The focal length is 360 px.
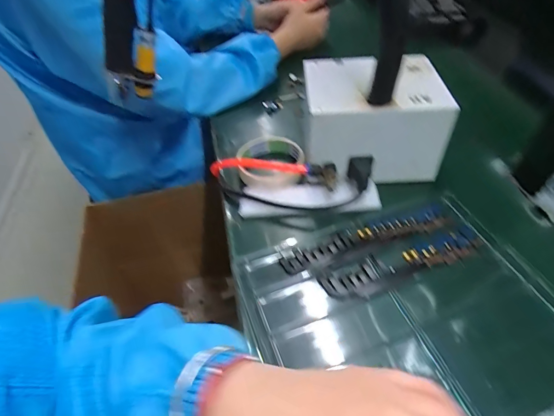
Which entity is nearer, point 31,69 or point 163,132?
point 31,69

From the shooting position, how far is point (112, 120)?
2.039 feet

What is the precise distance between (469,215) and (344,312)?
0.632 feet

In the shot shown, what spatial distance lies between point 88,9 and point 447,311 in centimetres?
50.3

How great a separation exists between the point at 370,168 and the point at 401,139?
0.05 meters

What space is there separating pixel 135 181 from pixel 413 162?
1.706ft

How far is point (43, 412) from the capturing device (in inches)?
9.07

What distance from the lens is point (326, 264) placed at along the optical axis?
0.36 metres

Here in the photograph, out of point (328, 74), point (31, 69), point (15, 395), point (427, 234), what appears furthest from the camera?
point (31, 69)

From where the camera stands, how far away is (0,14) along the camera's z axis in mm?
517

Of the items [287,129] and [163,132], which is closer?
[287,129]

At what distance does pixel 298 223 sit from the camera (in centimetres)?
41.2

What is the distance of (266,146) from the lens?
0.49 meters

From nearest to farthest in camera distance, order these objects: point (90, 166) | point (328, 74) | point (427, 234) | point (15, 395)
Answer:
point (15, 395) < point (427, 234) < point (328, 74) < point (90, 166)

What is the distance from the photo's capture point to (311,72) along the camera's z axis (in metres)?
0.43

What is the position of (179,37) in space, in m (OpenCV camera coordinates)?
(-0.206, -0.360, 0.749)

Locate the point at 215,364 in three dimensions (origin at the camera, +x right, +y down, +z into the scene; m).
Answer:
(-0.034, 0.086, 0.194)

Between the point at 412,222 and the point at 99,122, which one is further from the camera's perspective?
the point at 99,122

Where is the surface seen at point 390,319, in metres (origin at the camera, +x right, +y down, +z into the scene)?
(0.102, 0.100, 0.319)

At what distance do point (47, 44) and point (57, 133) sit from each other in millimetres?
157

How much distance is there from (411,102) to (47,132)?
2.016ft

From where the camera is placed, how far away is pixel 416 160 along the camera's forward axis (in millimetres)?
410

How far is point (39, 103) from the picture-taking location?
23.20 inches
